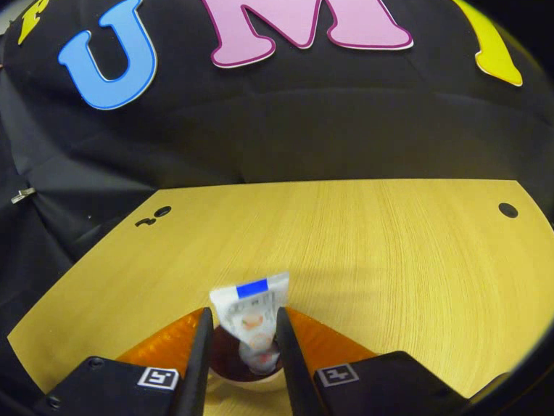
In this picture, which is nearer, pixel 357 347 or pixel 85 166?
pixel 357 347

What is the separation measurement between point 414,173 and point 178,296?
547 mm

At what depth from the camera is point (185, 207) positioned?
22.31 inches

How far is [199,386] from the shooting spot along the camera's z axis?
0.215ft

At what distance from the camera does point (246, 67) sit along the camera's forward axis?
36.4 centimetres

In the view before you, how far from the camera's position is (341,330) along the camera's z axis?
227 millimetres

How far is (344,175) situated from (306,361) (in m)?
0.48

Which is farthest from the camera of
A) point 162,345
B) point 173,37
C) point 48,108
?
point 48,108

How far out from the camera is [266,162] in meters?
0.54

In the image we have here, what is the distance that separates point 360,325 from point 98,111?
728mm

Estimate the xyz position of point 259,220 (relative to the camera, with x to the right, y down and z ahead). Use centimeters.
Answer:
(-3.4, 2.7, 45.6)

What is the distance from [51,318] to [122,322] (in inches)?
9.06

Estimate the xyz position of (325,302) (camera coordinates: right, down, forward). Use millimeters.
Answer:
(65, 132, 268)

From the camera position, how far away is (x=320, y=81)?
369 mm

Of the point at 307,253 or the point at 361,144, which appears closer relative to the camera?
the point at 307,253

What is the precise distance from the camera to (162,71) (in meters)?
0.38

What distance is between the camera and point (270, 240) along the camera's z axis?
0.40 m

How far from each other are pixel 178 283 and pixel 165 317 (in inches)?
2.95

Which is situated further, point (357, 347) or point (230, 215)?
point (230, 215)

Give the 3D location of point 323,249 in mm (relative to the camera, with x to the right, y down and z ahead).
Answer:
(74, 72, 354)

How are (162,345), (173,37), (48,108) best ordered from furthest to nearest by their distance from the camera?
(48,108) → (173,37) → (162,345)

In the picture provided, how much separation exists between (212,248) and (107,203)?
503 millimetres

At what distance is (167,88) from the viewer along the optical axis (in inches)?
16.18
